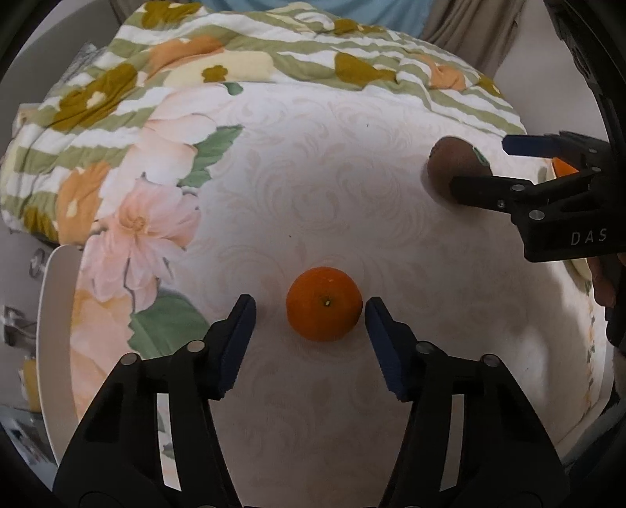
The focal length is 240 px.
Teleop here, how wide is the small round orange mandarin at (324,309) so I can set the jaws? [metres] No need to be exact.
0.04 m.

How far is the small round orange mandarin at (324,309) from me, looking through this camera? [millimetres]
101 mm.

